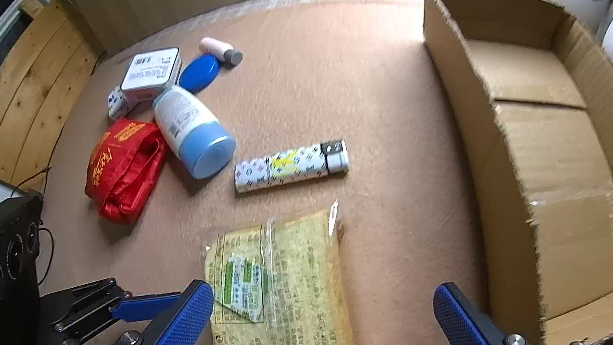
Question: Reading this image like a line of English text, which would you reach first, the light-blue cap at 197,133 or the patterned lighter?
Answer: the light-blue cap

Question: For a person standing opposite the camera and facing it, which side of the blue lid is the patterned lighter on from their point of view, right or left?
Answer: left

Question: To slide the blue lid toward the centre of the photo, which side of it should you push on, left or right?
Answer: left

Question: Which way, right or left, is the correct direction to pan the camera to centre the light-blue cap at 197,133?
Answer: left

